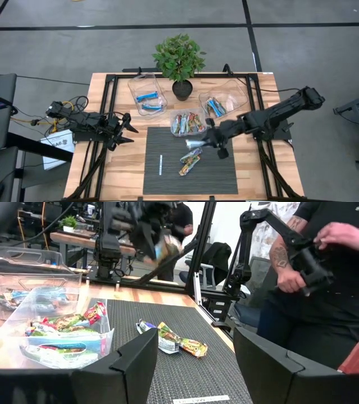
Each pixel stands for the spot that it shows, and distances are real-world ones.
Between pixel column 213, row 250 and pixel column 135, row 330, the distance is 254.6 cm.
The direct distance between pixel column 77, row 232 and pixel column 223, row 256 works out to 193.5 cm.
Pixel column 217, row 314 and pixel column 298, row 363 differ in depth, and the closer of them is pixel column 298, row 363.
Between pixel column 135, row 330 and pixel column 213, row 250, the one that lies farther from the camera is pixel column 213, row 250.
